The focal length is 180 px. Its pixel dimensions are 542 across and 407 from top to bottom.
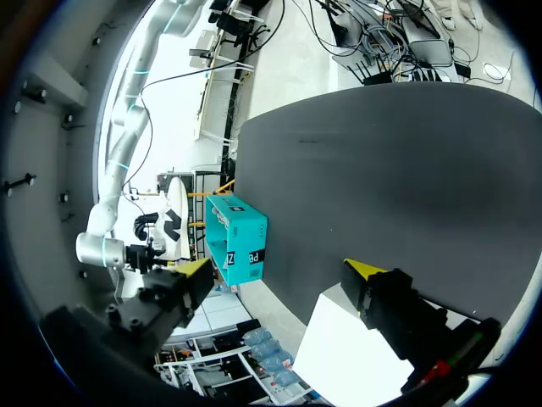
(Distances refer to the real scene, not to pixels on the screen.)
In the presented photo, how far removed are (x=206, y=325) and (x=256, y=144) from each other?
119.94 inches

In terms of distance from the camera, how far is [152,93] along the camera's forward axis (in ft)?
7.362

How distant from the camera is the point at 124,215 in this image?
248.2 cm

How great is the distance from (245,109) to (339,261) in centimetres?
298.5

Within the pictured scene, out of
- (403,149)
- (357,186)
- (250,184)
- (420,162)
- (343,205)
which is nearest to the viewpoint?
(420,162)

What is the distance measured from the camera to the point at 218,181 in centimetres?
338.0

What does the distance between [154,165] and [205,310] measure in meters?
2.788

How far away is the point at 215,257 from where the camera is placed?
2.711ft

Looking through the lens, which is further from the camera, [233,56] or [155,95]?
[233,56]

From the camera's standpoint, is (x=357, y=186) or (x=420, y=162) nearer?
(x=420, y=162)

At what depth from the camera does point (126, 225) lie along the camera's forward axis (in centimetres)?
254.4

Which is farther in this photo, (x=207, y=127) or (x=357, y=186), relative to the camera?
(x=207, y=127)

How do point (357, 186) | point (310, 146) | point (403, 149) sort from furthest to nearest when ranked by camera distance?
point (310, 146)
point (357, 186)
point (403, 149)

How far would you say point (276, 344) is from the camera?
201.4cm

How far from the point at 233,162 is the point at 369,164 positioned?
8.431 feet

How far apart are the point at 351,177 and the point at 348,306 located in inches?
10.38

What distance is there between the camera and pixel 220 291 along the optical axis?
3.053 m

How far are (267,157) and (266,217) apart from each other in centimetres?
22.9

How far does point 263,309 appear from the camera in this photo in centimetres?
234.2

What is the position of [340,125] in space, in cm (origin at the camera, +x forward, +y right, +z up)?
(38.0, 15.7, 17.7)

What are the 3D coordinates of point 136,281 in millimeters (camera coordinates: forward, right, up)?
(2715, -3034, -1792)

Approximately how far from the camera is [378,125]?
0.296m

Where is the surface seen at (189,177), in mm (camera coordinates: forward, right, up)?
(2703, -1422, 358)
